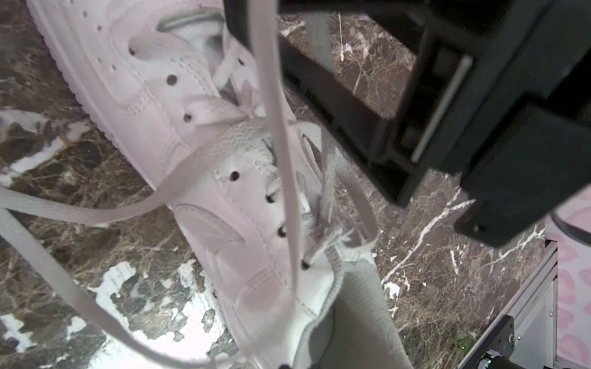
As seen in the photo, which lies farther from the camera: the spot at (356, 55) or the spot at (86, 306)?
The spot at (356, 55)
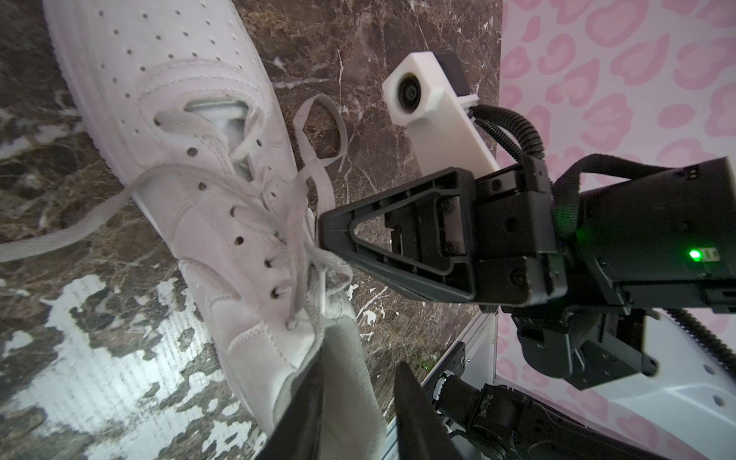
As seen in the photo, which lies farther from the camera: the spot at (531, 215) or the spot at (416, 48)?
The spot at (416, 48)
